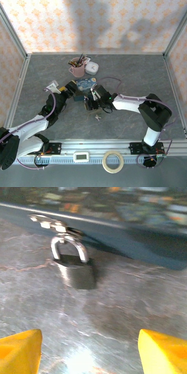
What move in the plane perpendicular to the gripper's axis makes the tool tip face the tin seen at (x=151, y=245) head-on? Use mm. No need to be exact. Answer: right 28, up 56
